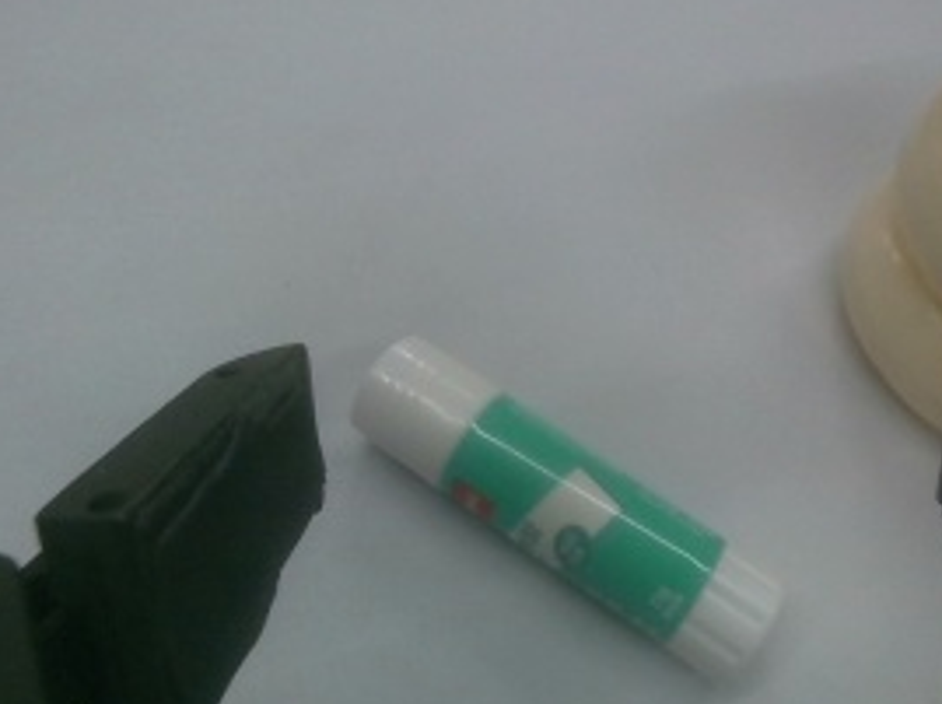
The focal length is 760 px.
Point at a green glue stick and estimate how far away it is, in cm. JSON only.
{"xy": [576, 513], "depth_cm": 15.3}
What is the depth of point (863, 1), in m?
0.307
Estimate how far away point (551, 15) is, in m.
0.277
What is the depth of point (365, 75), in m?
0.249
